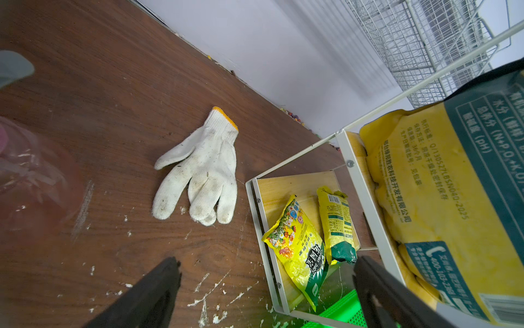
The end effector points straight at the green basket at column 344, row 311 after shifting 124 millimetres to the right and 234 millimetres down.
The approach depth from the fingertips to the yellow-and-green fertilizer bag at column 293, row 238 is about 150 millimetres.
The side offset from the fingertips to the yellow-and-green fertilizer bag at column 293, row 238 works out to 47 millimetres to the right.
